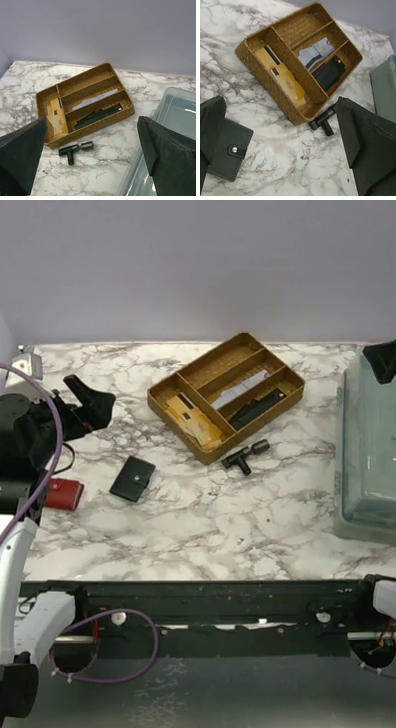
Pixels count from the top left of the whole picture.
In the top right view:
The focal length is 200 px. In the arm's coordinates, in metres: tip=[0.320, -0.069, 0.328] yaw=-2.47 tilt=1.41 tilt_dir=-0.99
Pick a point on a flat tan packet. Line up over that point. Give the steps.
Flat tan packet: pixel (280, 77)
Where the gripper would land: (207, 155)
Gap right in the image ≈ 0.144 m
Gap up in the image ≈ 0.207 m
Image right, in the arm's axes = (cos(yaw), sin(yaw)) = (cos(-2.47), sin(-2.47)) = (-0.783, -0.622)
Image up, in the arm's axes = (-sin(yaw), cos(yaw)) = (0.622, -0.783)
Move = gap right × image right + gap up × image up = 0.144 × (-0.783, -0.622) + 0.207 × (0.622, -0.783) = (0.016, -0.252) m
New position = tip + move = (0.320, -0.069) + (0.016, -0.252) = (0.336, -0.321) m
Distance to move = √(0.016² + (-0.252)²) = 0.253 m
Already lined up (within 0.02 m)? 0.253 ≥ 0.02, so no
